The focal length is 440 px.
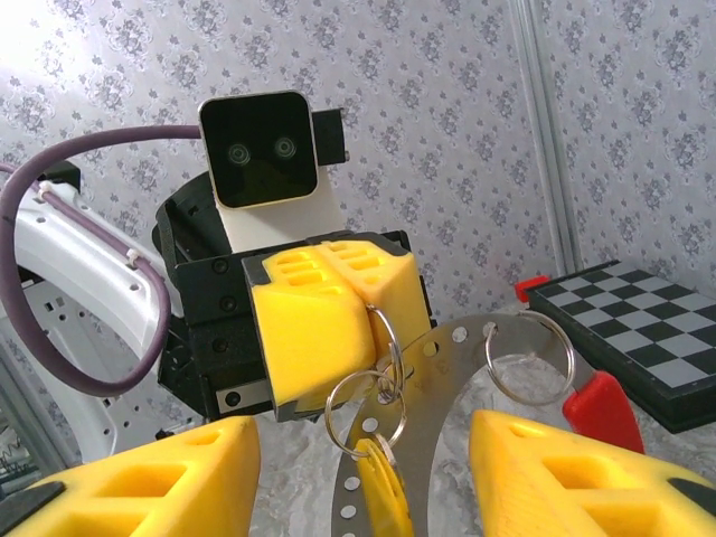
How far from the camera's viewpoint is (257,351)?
0.174 m

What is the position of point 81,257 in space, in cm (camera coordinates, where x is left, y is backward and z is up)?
(20.2, -31.4, 0.8)

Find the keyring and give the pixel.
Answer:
(432, 382)

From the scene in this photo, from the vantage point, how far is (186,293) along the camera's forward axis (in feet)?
0.544

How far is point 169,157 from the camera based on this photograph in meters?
0.699

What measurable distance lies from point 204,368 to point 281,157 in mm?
88

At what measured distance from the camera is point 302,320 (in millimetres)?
113

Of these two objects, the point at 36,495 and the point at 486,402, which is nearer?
the point at 36,495

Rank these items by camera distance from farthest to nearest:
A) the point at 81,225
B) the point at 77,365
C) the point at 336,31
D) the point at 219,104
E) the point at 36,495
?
the point at 336,31, the point at 77,365, the point at 81,225, the point at 219,104, the point at 36,495

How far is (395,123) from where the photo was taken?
2.525 ft

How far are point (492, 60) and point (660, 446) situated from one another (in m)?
0.661

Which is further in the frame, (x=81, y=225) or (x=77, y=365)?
(x=77, y=365)

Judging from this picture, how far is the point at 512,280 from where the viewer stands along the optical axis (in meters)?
0.891

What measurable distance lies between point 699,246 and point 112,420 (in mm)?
777

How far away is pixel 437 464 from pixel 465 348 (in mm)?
454

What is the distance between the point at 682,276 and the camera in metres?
0.666

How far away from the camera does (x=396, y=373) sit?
0.104m

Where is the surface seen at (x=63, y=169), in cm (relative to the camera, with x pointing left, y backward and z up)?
(24.7, -36.1, 8.3)
